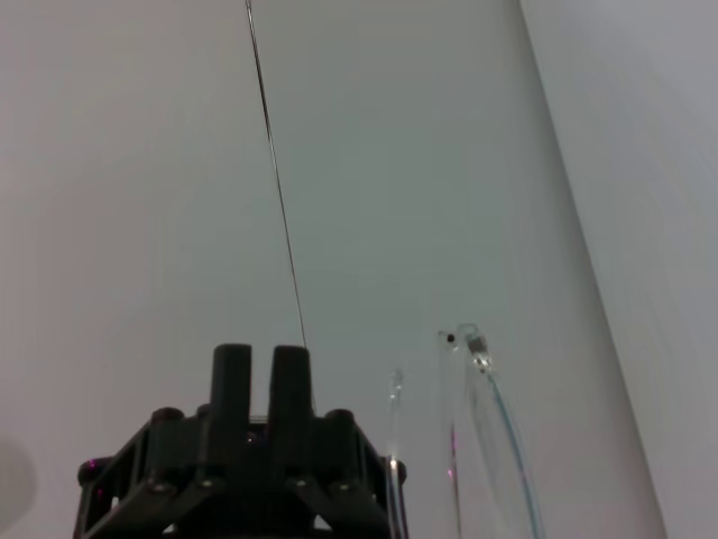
Q1. Distance of point (567,366) from the lens (cm)? Return JSON.
A1. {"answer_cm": 83.2}

Q2. Distance of point (594,319) from the lens (cm)? Return JSON.
A2. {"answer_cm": 84.7}

Q3. Distance of point (436,209) from the lens (cm)? Return JSON.
A3. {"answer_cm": 86.2}

Q4. Distance of point (167,385) from the lens (cm)? Return JSON.
A4. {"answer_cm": 77.3}

Q5. Distance of point (561,200) from the lens (cm)? Return JSON.
A5. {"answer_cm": 87.4}

Q6. Distance of point (275,266) from the lens (cm)? Return JSON.
A6. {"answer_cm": 82.6}

Q7. Distance from point (180,104) to point (436,209) (cm)? Return JSON.
A7. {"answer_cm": 34.9}

Q8. How far into the scene is point (180,104), counting from the camera (cm)? Return JSON.
A8. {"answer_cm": 85.8}

